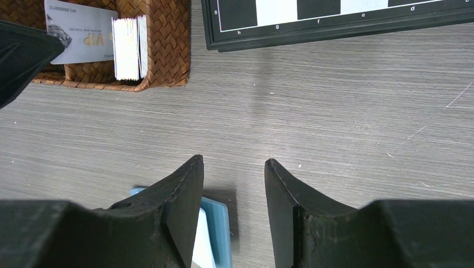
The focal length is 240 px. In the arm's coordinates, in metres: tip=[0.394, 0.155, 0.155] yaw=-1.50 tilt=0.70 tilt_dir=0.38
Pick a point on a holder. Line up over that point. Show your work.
Holder: pixel (219, 223)
Going straight down, the gripper lands at: (265, 124)
Error right in the image ≈ -0.048 m
Error up in the image ≈ -0.118 m
Image right, in the arm's axes = (cos(yaw), sin(yaw)) = (cos(-1.50), sin(-1.50)) = (0.071, -0.997)
Image up, in the arm's axes = (-sin(yaw), cos(yaw)) = (0.997, 0.071)
Move = error right × image right + error up × image up = -0.048 × (0.071, -0.997) + (-0.118) × (0.997, 0.071) = (-0.121, 0.039) m
Goal = tip + move = (0.394, 0.155) + (-0.121, 0.039) = (0.273, 0.194) m
Length of the move = √((-0.121)² + 0.039²) = 0.127 m
Lined up before moving (within 0.02 m)? 0.127 ≥ 0.02, so no
